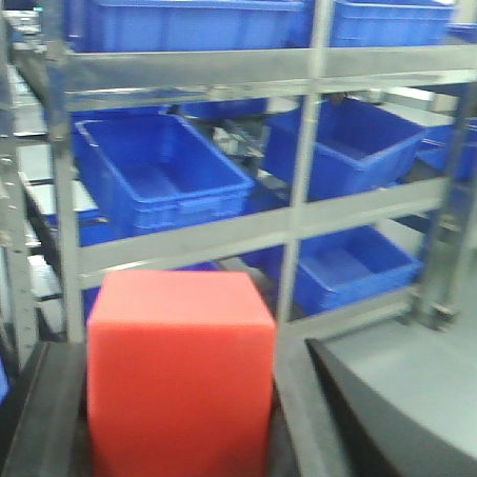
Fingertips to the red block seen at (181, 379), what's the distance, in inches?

0.6 inches away.

